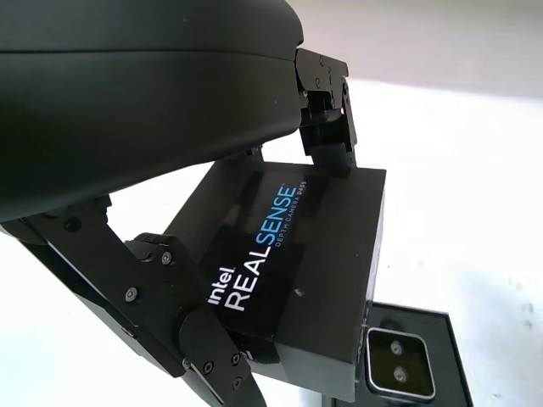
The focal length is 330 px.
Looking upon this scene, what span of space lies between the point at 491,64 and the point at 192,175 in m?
0.436

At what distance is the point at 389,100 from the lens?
45.2 cm

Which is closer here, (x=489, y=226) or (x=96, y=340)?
(x=96, y=340)

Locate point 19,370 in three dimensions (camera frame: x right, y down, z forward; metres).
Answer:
(-0.167, 0.113, 0.220)

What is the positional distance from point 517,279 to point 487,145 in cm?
18.1

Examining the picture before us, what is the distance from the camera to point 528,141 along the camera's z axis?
1.366ft

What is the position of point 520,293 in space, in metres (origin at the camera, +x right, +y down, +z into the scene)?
(0.219, 0.082, 0.289)

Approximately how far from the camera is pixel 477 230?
0.324 metres

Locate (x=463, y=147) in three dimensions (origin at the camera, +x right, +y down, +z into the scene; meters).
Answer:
(0.233, -0.063, 0.399)

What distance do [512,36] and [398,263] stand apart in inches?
14.52

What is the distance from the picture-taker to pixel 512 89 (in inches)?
18.64

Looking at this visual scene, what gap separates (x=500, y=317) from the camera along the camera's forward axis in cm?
27.4

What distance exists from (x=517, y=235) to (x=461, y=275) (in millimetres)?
88

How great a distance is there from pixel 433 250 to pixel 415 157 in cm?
12.5

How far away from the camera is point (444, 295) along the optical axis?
27.9cm

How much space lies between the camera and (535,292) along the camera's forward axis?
0.292 metres

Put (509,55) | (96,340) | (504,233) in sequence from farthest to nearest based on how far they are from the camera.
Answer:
(509,55), (504,233), (96,340)

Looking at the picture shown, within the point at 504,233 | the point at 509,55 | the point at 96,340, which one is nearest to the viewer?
the point at 96,340

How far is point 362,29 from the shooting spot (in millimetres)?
442

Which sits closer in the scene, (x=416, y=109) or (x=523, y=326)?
(x=523, y=326)

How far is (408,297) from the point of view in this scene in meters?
0.274

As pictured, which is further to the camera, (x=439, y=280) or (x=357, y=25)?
(x=357, y=25)

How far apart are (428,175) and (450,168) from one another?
0.033m
